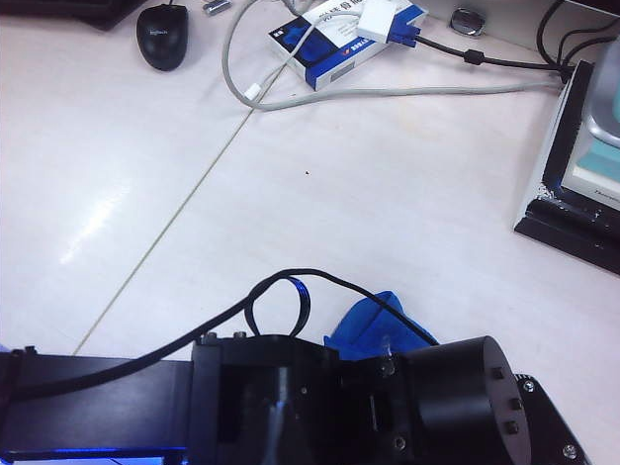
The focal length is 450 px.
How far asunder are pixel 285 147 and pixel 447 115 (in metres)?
0.199

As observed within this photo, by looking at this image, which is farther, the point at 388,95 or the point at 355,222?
the point at 388,95

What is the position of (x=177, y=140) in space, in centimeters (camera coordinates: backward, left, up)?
(-51.6, 15.1, 10.4)

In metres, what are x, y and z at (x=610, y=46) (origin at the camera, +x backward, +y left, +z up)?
(-0.448, -0.303, 0.188)

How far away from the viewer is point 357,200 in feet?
1.583

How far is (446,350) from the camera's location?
20.9 centimetres

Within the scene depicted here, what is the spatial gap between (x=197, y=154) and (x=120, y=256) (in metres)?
0.139

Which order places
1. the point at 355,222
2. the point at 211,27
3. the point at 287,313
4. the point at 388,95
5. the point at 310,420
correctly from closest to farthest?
the point at 310,420 → the point at 287,313 → the point at 355,222 → the point at 388,95 → the point at 211,27

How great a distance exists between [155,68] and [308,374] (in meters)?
0.496

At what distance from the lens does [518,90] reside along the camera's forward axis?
55.5 centimetres

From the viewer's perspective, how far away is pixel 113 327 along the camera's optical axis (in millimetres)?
418

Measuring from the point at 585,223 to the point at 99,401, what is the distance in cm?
43.5

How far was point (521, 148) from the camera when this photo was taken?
51.5 cm

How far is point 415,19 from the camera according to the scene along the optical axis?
1.900ft

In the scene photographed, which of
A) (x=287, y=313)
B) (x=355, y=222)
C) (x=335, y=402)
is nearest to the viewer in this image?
(x=335, y=402)

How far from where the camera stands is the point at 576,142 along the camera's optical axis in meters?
0.439

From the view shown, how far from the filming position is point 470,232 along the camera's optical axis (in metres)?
0.467

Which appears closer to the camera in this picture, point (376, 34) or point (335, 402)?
point (335, 402)

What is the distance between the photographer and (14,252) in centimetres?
45.2

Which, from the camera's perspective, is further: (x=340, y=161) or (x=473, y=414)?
(x=340, y=161)

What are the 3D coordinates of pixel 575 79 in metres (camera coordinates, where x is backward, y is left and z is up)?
(-0.492, -0.293, 0.168)

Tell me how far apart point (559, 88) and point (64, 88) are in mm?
605

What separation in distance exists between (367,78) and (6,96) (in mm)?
437
